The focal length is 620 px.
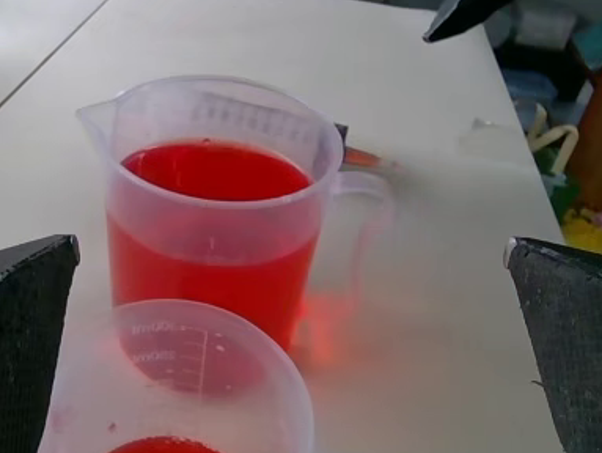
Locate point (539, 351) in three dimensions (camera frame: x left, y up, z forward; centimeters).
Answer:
(-3.5, -1.9, 9.7)

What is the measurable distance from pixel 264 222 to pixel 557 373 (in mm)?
129

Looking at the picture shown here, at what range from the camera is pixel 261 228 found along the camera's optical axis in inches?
8.25

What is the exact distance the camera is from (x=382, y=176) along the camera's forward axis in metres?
0.414

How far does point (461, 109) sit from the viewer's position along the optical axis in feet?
1.681

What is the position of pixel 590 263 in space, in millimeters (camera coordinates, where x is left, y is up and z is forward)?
(-37, -5, 85)

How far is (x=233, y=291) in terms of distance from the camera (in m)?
0.219

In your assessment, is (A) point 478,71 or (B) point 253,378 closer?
(B) point 253,378

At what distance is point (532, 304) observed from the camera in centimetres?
9.8

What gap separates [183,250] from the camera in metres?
0.204

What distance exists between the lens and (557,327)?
9.0 centimetres

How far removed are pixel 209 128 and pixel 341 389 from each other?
5.07 inches

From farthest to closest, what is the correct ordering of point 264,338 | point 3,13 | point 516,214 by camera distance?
point 3,13 → point 516,214 → point 264,338

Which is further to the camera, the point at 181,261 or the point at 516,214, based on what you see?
the point at 516,214

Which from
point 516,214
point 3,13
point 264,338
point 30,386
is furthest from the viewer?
point 3,13

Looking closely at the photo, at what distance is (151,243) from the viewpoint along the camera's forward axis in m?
0.208

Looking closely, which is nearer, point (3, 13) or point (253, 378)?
point (253, 378)

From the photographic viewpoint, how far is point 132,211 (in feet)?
0.679

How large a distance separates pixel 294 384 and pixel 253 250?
5.4 cm

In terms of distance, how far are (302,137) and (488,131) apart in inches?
10.75

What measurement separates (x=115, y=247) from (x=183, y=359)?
0.057 m

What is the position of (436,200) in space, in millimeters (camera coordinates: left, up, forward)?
(-85, 17, 404)

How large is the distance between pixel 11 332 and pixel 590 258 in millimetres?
75
